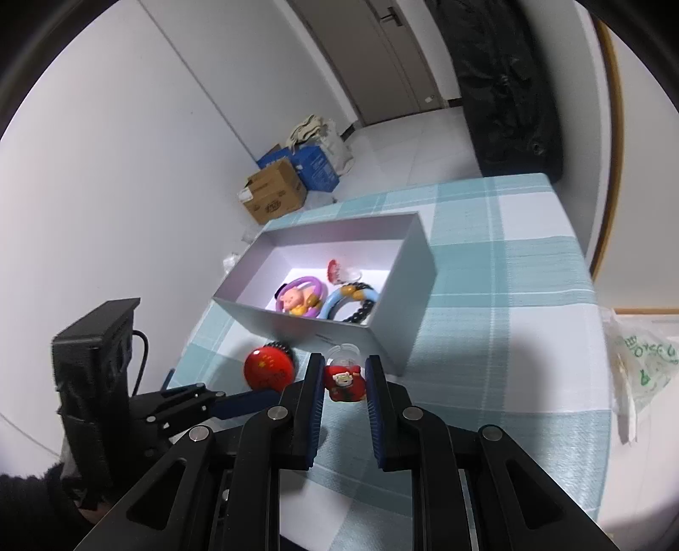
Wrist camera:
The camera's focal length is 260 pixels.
the red figure charm near (345, 385) depth estimate	112 mm
which farther the point at (351, 279) vs the grey box near (394, 334)	the point at (351, 279)
the checked desk near (509, 321) depth	152 mm
the point at (369, 516) or the point at (248, 90) nearer camera	the point at (369, 516)
farther item, the point at (376, 321) vs the point at (411, 286)	the point at (411, 286)
